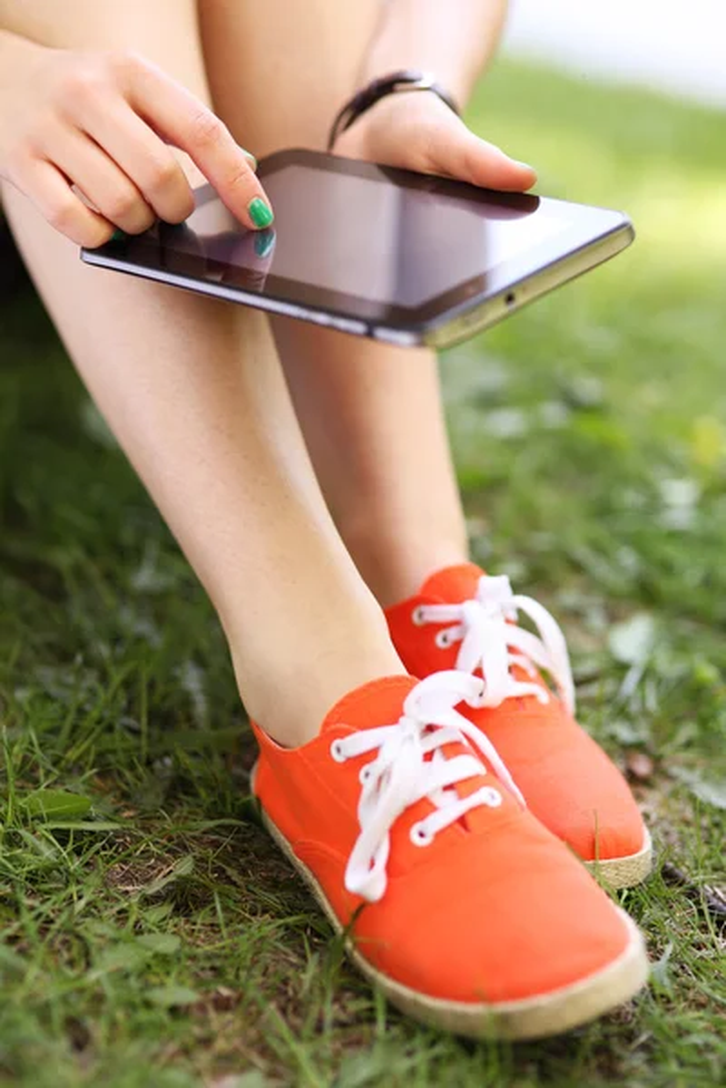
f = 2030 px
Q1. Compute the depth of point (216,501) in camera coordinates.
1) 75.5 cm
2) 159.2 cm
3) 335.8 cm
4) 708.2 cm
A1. 1

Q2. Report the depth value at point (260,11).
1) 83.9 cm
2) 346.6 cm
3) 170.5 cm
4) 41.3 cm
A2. 1

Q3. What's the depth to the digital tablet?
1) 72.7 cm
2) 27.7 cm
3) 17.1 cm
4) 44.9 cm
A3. 1

